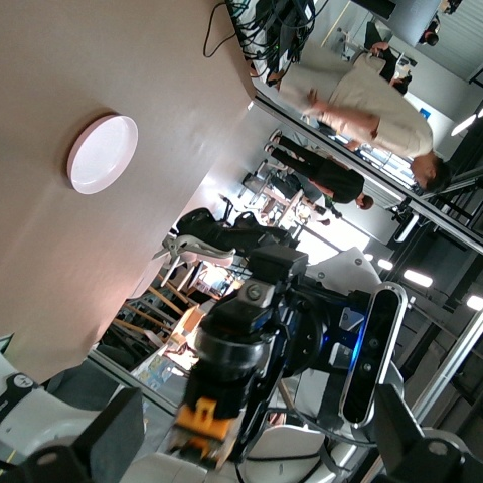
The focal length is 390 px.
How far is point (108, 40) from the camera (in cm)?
65.7
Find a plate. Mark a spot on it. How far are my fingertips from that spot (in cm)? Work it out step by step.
Where the fingertips would meet: at (261, 393), depth ≈ 16.4 cm
Plate: at (103, 151), depth ≈ 81.9 cm
Forward = object depth − fingertip depth = 81.9 − 16.4 = 65.5 cm
Right of the fingertips ≈ -37.5 cm
Down from the fingertips ≈ -26.2 cm
Straight-line distance = √(forward² + right² + down²) = √(65.5² + (-37.5)² + (-26.2)²) = 79.9 cm
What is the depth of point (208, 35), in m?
0.940
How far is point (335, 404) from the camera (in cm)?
34.9
